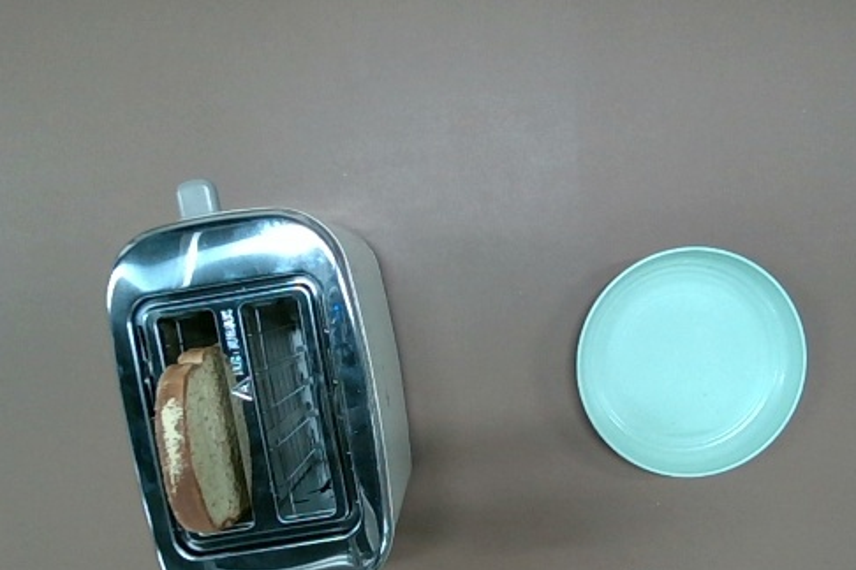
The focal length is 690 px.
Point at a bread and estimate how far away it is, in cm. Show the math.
Location: (201, 421)
Endpoints: (188, 350), (216, 532)
Span in pixels = sqrt((216 - 188)^2 + (532 - 350)^2) = 184 px
True span: about 10.9 cm
Distance = focal length * true span / span in pixels = 690 * 10.9 / 184 = 40.9 cm
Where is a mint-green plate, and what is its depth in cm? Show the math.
Location: (689, 363)
Endpoints: (576, 361), (805, 361)
Span in pixels = 805 - 576 = 229 px
True span: about 19.8 cm
Distance = focal length * true span / span in pixels = 690 * 19.8 / 229 = 59.7 cm
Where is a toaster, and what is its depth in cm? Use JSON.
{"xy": [275, 287], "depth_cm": 41.0}
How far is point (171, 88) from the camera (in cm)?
57.8
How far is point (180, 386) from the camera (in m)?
0.379
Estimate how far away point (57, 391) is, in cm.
59.8
